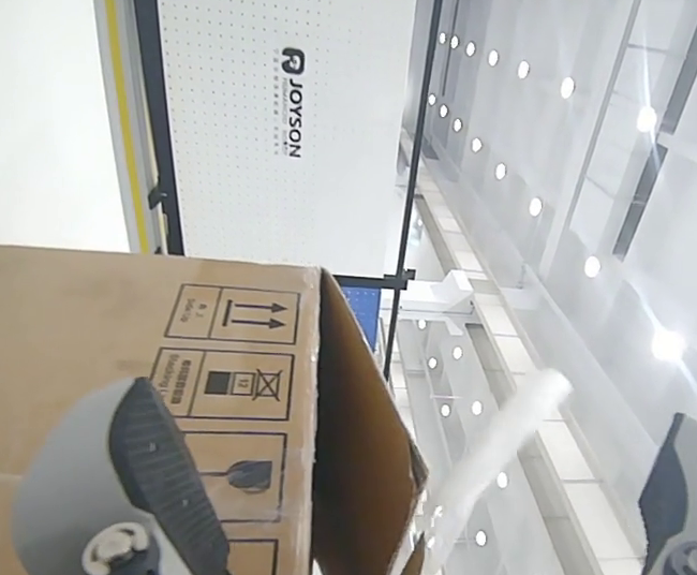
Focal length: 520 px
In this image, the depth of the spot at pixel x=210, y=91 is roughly two hundred twenty-five centimetres.
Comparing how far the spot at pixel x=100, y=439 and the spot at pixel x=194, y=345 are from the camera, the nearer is the spot at pixel x=100, y=439.
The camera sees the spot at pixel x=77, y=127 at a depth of thirty-eight centimetres.
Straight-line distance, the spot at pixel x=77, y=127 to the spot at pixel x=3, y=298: twenty centimetres.
